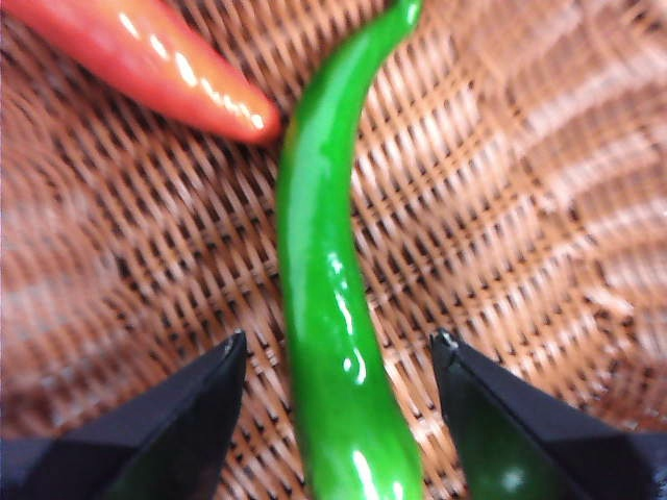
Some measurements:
<question>During a right-to-left gripper sweep in the camera's view, is the red-orange pepper-like vegetable near (x=147, y=58) reached after or before the gripper's present spot?</question>
<answer>after</answer>
<question>If the image is given a quarter turn counterclockwise, would the red-orange pepper-like vegetable near (x=147, y=58) end up above or below the glossy green pepper near (x=328, y=302)?</question>
<answer>below</answer>
